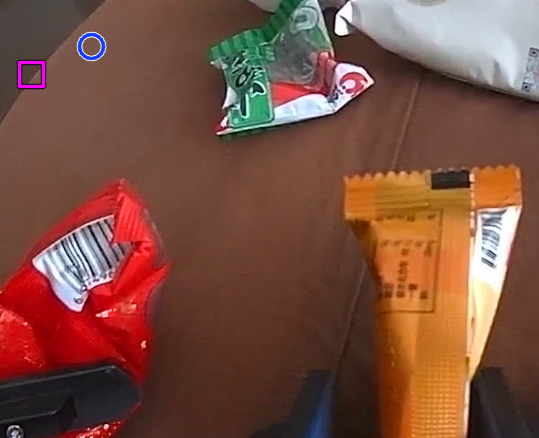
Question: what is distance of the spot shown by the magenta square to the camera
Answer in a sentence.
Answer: Looking through the camera, the spot shown by the magenta square is about 75.8 inches away.

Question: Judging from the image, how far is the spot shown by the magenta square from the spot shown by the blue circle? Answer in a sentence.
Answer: Taking depth into account, the spot shown by the magenta square and the spot shown by the blue circle are 73.0 inches apart.

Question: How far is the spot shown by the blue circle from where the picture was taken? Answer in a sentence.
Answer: The spot shown by the blue circle lies at roughly 14.5 inches from the camera.

